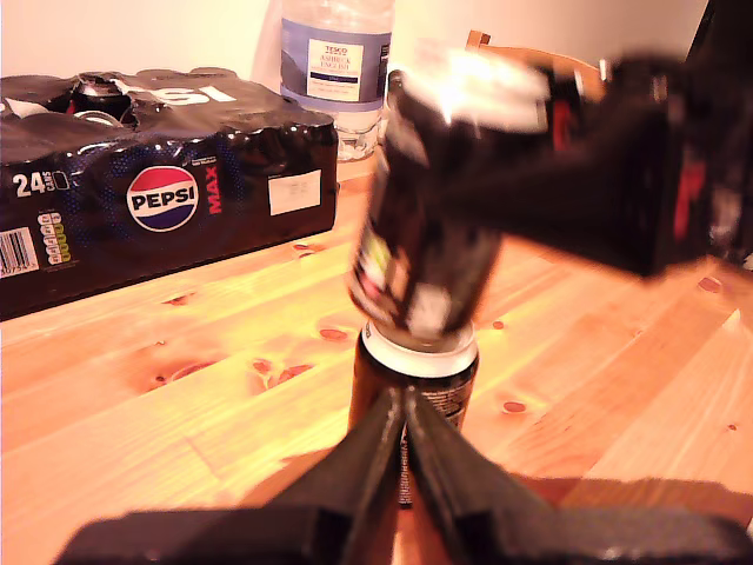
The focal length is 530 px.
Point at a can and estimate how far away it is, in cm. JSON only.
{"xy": [440, 367], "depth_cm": 24.5}
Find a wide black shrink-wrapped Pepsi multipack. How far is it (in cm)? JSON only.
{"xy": [153, 173], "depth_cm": 43.3}
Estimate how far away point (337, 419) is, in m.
0.359
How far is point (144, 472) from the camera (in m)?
0.308
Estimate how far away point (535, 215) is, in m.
0.193
